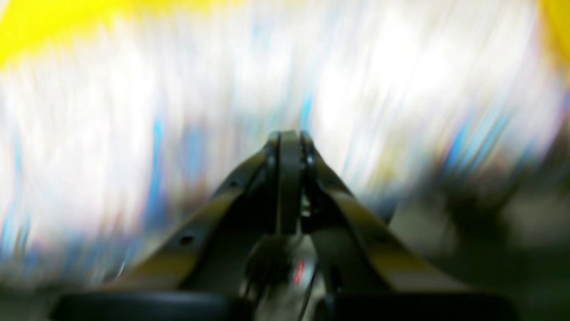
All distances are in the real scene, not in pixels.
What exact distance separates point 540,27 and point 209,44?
20.3cm

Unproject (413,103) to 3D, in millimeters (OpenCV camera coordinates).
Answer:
(67, -32, 130)

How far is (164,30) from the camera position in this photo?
0.15 metres

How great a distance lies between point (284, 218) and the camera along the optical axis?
0.10m

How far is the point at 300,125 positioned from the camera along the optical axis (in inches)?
5.06

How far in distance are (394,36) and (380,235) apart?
0.13m

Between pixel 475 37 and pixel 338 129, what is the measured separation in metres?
0.11

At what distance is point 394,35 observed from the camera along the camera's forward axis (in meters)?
0.15

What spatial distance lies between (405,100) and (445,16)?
0.235ft

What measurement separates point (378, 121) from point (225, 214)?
95 millimetres

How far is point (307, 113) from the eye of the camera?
0.13 metres

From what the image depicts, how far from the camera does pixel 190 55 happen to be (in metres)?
0.15

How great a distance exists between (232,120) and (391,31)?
0.11m

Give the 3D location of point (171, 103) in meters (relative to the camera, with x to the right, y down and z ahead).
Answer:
(-0.066, -0.033, 0.133)

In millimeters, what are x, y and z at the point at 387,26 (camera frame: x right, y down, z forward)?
(61, -85, 150)

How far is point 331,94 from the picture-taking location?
13.4 cm

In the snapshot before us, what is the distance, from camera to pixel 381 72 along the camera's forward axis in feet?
0.46

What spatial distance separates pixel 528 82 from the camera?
0.437 feet
